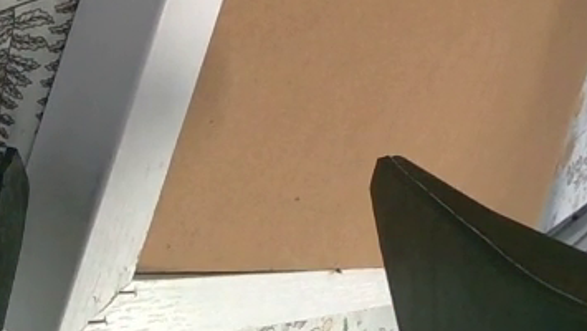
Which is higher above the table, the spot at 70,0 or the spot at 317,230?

The spot at 317,230.

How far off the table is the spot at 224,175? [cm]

Roughly 2.4 centimeters.

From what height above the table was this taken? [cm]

Roughly 12.7 centimeters.

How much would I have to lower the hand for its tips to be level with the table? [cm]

Roughly 3.6 centimeters.

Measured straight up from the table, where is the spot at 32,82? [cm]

Roughly 0.0 centimeters.

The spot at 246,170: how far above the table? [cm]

Roughly 2.4 centimeters.

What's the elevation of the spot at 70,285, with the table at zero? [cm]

Roughly 2.9 centimeters.

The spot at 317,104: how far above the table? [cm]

Roughly 2.5 centimeters.

